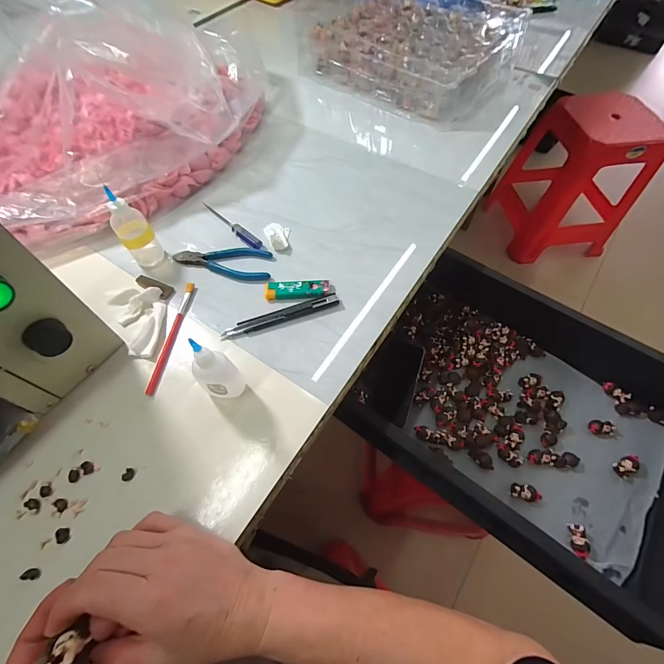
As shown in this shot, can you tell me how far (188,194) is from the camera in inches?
19.88

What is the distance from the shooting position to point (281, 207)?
497 millimetres

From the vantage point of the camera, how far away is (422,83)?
1.891 ft

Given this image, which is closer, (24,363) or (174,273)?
(24,363)

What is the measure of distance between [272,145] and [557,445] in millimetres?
724

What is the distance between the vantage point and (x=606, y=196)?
1324 mm

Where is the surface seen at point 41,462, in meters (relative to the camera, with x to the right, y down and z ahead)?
(-0.279, 0.125, 0.328)

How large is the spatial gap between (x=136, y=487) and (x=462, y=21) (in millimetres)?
908

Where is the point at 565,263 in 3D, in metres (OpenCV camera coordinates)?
(1.001, -0.294, 1.474)

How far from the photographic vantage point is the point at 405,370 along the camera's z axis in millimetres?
699

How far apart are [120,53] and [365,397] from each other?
0.608m

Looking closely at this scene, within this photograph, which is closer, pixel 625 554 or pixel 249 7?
pixel 625 554

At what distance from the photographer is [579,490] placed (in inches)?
23.21

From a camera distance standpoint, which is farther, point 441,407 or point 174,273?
point 441,407

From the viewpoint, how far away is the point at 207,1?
2.867 feet

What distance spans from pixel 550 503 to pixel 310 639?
0.504 metres

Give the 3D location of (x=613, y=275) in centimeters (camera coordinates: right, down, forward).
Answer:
(114.2, -23.1, 140.0)

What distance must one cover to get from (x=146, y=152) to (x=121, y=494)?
43.1cm

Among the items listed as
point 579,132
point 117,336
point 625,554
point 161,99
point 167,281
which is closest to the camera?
point 117,336

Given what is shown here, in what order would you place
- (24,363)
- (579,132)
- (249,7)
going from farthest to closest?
(579,132), (249,7), (24,363)

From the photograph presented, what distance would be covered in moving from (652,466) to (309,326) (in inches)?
25.97

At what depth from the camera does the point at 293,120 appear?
1.975ft

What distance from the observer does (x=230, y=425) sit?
0.349m
